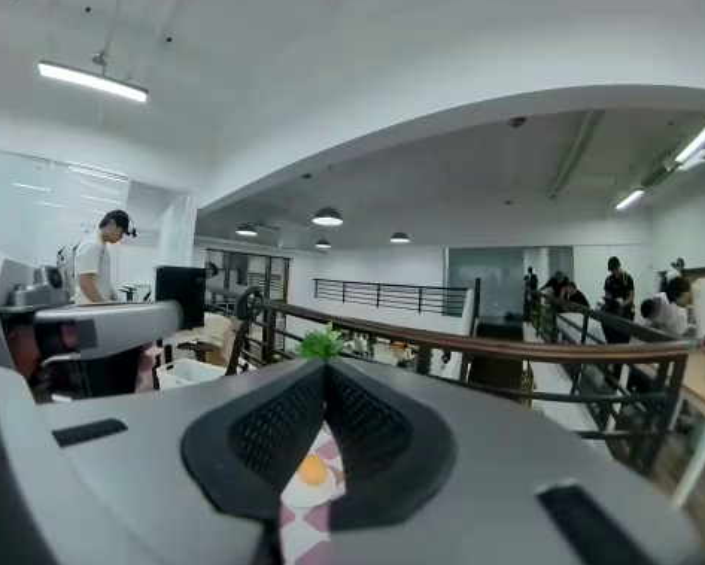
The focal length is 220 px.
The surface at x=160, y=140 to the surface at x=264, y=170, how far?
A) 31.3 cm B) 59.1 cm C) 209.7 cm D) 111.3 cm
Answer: C
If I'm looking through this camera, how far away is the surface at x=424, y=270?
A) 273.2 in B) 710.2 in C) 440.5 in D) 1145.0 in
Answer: A
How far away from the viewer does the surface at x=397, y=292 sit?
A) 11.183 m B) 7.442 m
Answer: B
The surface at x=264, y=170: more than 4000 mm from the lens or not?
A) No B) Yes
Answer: A
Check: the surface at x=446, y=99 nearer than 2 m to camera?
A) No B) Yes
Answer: B
